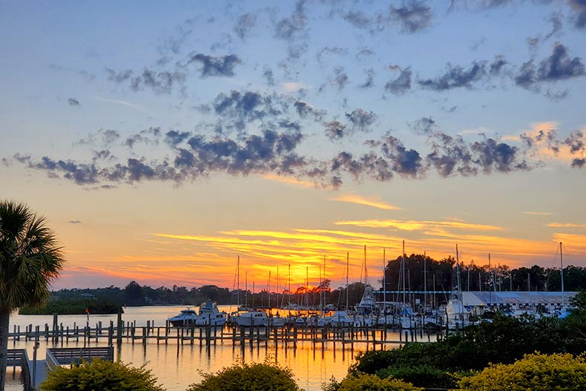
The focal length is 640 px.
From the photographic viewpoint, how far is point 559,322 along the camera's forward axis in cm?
2478

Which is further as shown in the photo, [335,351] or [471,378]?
[335,351]

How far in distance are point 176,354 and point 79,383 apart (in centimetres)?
5725

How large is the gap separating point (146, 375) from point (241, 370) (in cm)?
216

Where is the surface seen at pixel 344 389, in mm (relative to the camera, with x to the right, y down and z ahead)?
(1084, 4087, 13367)

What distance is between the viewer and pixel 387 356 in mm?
22391

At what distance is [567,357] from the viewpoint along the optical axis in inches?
573

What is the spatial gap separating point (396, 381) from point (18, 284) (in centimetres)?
1210

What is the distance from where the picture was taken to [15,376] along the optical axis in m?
41.9

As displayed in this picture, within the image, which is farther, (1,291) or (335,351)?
(335,351)

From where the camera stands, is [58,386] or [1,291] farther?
[1,291]

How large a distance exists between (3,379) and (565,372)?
1597cm

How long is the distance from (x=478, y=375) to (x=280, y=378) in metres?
4.52

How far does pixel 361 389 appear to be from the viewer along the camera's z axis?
13.0 metres

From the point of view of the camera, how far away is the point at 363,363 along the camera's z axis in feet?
73.6

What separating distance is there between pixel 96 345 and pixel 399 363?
64.5m

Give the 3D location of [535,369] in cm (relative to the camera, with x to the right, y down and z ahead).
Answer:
(508, 364, 1333)

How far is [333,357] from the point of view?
220ft

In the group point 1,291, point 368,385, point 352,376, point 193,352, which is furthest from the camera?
point 193,352

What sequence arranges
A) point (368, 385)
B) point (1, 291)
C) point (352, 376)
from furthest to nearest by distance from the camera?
point (1, 291), point (352, 376), point (368, 385)

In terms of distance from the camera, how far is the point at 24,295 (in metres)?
19.4

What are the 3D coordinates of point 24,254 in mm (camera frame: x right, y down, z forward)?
(-8341, 1841, 19719)
